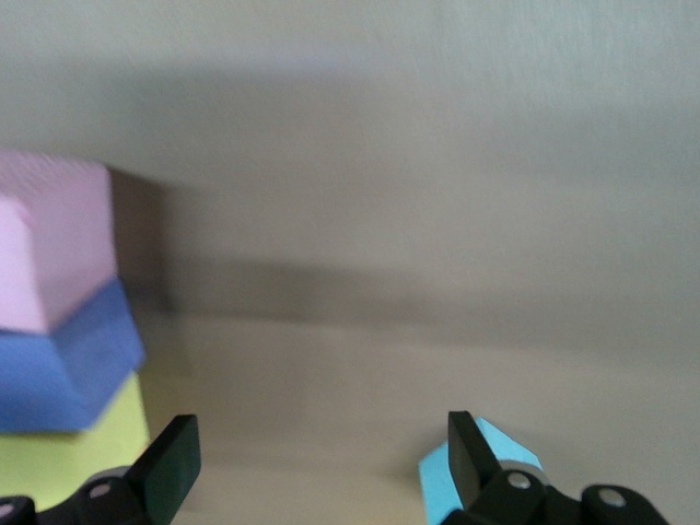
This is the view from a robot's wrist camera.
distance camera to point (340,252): 9.0 inches
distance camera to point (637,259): 8.9 inches
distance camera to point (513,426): 11.0 inches
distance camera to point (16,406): 8.0 inches
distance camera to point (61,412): 8.1 inches
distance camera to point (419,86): 7.6 inches
